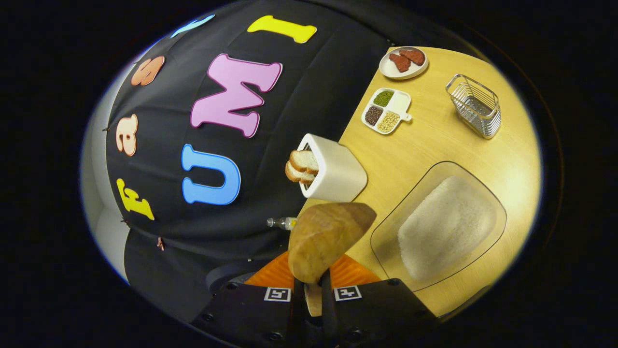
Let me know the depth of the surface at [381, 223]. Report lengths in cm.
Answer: 35.9 centimeters
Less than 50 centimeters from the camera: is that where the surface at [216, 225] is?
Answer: no
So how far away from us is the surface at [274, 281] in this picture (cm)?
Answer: 7.7 centimeters
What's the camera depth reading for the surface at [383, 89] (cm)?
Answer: 37.2 centimeters
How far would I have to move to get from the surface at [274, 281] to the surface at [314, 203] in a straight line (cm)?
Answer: 63.3 centimeters
